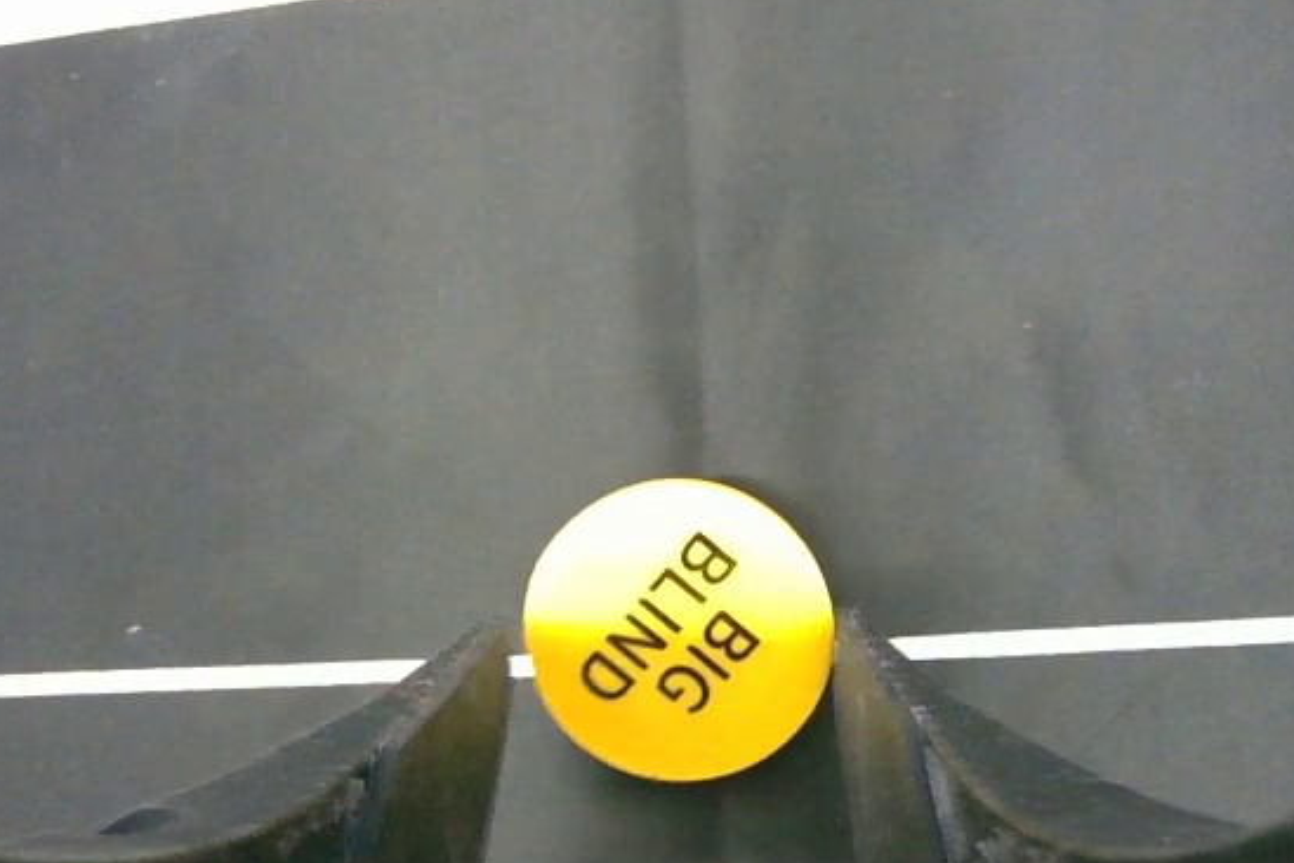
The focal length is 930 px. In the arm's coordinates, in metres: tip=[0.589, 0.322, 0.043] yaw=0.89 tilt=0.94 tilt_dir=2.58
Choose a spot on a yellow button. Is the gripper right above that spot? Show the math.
Yellow button: at (679, 609)
Where the gripper would land: (680, 640)
Gap right in the image ≈ 0.000 m
Gap up in the image ≈ 0.005 m
Image right, in the arm's axes = (cos(yaw), sin(yaw)) = (cos(0.89), sin(0.89)) = (0.629, 0.777)
Image up, in the arm's axes = (-sin(yaw), cos(yaw)) = (-0.777, 0.629)
Move = gap right × image right + gap up × image up = 0.000 × (0.629, 0.777) + 0.005 × (-0.777, 0.629) = (-0.004, 0.003) m
New position = tip + move = (0.589, 0.322) + (-0.004, 0.003) = (0.585, 0.325) m
Distance to move = √((-0.004)² + 0.003²) = 0.005 m
Lined up (within 0.02 m)? 0.005 < 0.02, so yes
